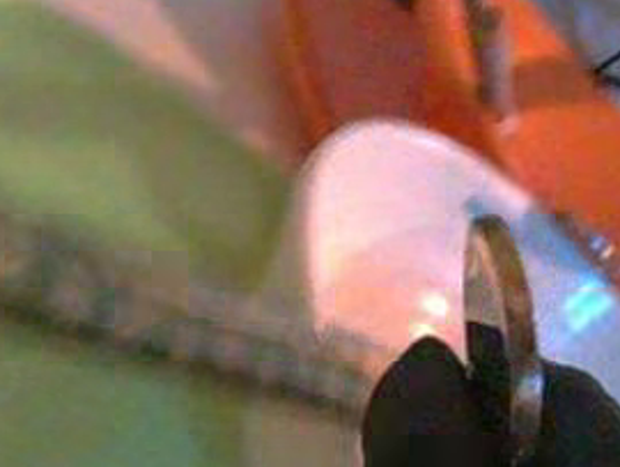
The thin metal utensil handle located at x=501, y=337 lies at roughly 8.4 centimetres from the camera.
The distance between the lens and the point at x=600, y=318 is 24.9 centimetres.
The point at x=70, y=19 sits 27.5 centimetres from the camera.
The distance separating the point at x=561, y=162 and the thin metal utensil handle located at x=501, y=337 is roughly 35.0 centimetres.
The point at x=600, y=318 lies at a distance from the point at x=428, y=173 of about 7.2 centimetres.
